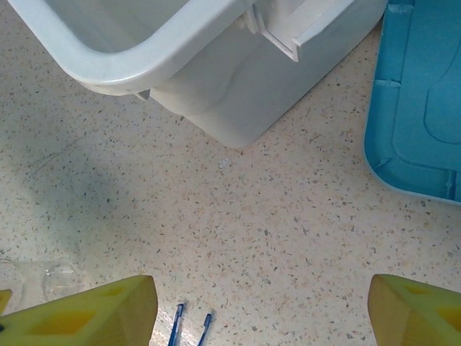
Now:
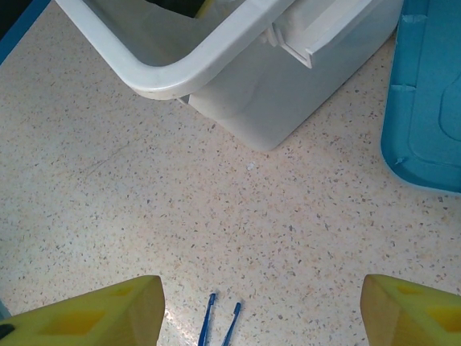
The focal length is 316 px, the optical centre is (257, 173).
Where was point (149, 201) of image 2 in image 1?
[109, 200]
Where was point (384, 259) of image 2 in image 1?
[364, 266]
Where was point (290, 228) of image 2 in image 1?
[266, 232]
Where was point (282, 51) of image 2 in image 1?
[263, 40]
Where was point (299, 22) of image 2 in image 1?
[284, 5]
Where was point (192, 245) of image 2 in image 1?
[158, 250]
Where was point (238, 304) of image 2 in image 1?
[209, 315]
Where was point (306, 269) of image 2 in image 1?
[282, 277]
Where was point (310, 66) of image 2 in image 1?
[296, 59]
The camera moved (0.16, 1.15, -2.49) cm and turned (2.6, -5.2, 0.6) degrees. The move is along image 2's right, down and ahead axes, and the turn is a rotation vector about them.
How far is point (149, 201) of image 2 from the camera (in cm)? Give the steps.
Match in image 1: (109, 200)
Lens distortion: small
Without the rotation = (109, 200) rotated by (-2.6, 5.2, -0.6) degrees = (142, 215)
Shift in y = 215 − 201 = 14 px
Pixels from centre = 215 − 173 = 42 px
Depth = (focal length × move down − pixels from centre × move ahead) ÷ shift = (316 × 1.15 − 42 × (-2.49)) ÷ 14 = (363.4 − (-104.58)) ÷ 14 = 467.98 ÷ 14 = 33.4 cm
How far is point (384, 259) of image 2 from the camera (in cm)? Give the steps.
Match in image 1: (364, 266)
Lens distortion: small
Without the rotation = (364, 266) rotated by (-2.6, 5.2, -0.6) degrees = (400, 284)
Shift in y = 284 − 259 = 25 px
Pixels from centre = 284 − 173 = 111 px
Depth = (focal length × move down − pixels from centre × move ahead) ÷ shift = (316 × 1.15 − 111 × (-2.49)) ÷ 25 = (363.4 − (-276.39)) ÷ 25 = 639.79 ÷ 25 = 25.6 cm
